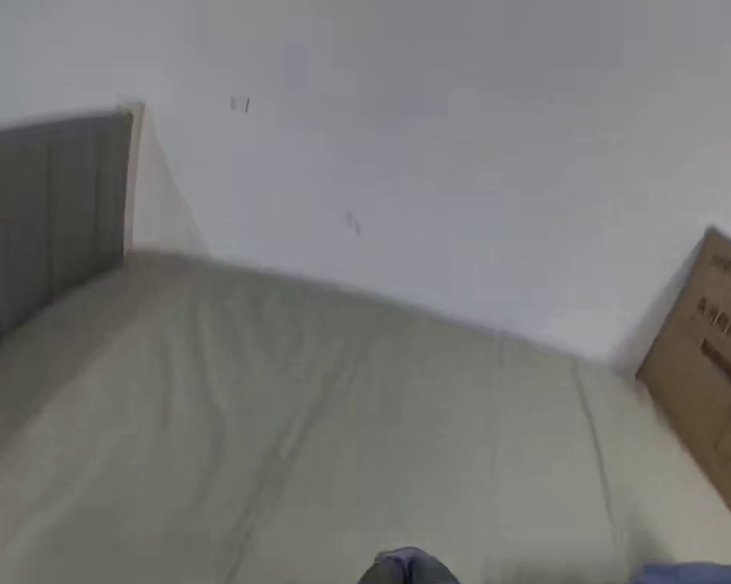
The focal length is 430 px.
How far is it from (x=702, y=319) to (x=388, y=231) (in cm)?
85.7

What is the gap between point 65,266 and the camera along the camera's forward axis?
2.531ft

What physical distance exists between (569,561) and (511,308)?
731mm

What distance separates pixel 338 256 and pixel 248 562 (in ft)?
2.608

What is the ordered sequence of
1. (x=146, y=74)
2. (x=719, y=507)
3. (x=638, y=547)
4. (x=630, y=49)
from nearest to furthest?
(x=638, y=547) < (x=719, y=507) < (x=630, y=49) < (x=146, y=74)

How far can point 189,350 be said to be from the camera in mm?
699

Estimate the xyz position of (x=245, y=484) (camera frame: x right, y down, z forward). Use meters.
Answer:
(-0.149, 0.224, 0.471)

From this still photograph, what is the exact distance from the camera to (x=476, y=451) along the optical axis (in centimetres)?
62.2

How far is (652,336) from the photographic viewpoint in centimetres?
109.4

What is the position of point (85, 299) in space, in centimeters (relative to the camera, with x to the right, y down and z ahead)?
(-57.1, -1.2, 78.1)

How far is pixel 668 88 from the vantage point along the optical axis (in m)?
0.850

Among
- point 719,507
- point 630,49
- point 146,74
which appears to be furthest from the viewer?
point 146,74

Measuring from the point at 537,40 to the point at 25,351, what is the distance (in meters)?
1.186

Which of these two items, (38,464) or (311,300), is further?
(311,300)

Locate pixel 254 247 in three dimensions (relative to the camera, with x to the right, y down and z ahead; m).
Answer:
(-0.278, -0.118, 1.085)

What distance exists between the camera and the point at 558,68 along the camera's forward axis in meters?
0.877

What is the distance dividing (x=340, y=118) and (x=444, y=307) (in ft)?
1.749

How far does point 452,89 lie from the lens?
92.3 cm

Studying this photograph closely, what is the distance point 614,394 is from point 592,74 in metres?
0.792

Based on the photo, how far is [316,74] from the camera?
0.932 meters

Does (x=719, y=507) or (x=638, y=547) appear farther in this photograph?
(x=719, y=507)

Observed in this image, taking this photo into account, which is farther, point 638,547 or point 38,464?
point 638,547

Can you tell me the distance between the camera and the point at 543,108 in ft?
3.006
